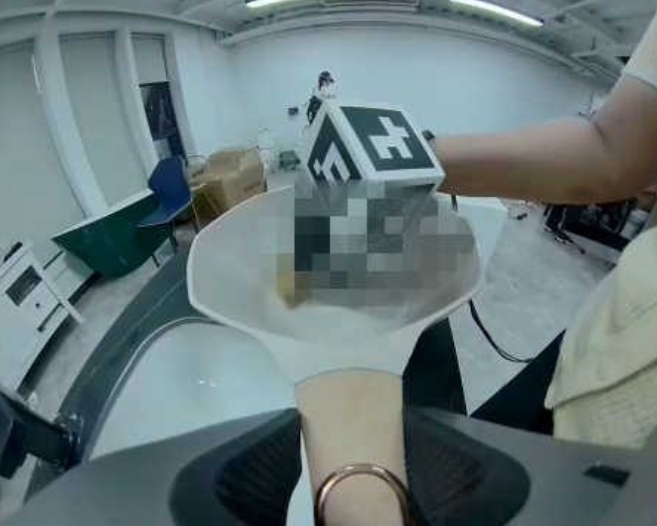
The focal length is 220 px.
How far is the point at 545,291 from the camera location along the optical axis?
127.1cm

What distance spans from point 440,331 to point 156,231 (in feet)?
8.413

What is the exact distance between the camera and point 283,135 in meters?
4.092

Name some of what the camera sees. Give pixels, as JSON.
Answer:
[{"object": "pan", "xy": [238, 280]}]

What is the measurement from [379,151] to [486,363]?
4.169 feet

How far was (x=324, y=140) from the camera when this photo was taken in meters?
0.137

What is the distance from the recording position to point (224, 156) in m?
2.528

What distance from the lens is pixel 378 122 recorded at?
5.06 inches

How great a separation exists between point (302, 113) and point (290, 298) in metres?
4.537

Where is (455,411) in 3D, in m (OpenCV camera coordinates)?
(0.117, 0.135, 0.158)

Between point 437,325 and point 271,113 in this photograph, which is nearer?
point 437,325

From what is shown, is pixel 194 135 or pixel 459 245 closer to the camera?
pixel 459 245

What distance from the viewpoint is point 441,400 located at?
16.8cm

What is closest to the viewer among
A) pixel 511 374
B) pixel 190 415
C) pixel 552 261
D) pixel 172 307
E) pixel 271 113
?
pixel 190 415

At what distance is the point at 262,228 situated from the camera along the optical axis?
322mm

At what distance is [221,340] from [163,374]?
3.65 inches

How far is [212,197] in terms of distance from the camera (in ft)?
7.731

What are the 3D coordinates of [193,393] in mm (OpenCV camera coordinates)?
(-171, 153, 224)
